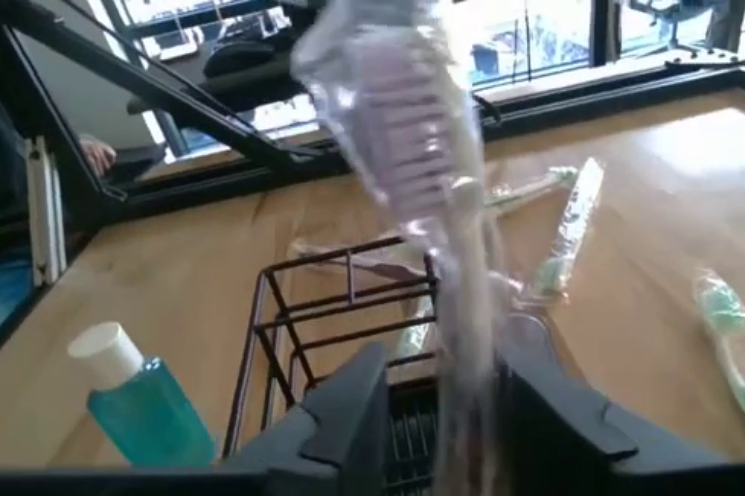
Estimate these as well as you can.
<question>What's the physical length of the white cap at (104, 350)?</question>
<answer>approximately 2.7 cm</answer>
